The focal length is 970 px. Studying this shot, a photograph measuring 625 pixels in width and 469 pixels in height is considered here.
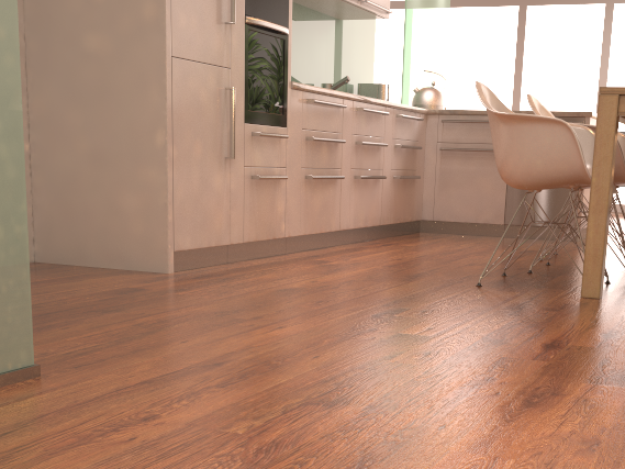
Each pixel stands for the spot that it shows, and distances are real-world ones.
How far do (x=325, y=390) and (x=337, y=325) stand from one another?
890 millimetres

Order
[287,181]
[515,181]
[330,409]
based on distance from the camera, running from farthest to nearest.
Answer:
[287,181] > [515,181] > [330,409]

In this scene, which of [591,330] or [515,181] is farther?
[515,181]

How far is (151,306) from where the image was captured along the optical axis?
3309 millimetres

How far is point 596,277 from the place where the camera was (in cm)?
385

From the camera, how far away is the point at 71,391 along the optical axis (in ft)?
6.80

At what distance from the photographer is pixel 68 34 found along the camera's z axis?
4.41 meters

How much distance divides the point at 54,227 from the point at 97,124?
1.70 ft

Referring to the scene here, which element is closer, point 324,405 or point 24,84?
point 324,405

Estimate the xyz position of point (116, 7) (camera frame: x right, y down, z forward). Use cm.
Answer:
(-81, -93, 430)

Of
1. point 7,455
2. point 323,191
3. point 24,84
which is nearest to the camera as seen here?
point 7,455

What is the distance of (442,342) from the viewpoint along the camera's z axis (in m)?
2.79

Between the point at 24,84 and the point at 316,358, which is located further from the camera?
the point at 24,84

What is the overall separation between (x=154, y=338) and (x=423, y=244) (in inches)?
150

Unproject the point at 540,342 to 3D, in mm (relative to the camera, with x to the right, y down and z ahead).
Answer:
(675, 314, 2834)

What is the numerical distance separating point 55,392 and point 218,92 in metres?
2.73

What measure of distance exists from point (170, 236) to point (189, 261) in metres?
0.22

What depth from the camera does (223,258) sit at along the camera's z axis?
4.75 meters

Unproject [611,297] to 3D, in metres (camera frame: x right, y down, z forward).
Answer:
(1.22, 0.25, 3.93)

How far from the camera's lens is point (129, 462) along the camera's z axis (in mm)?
1582

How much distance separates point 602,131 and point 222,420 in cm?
247

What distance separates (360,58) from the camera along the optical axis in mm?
8031

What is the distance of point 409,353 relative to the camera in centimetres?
261
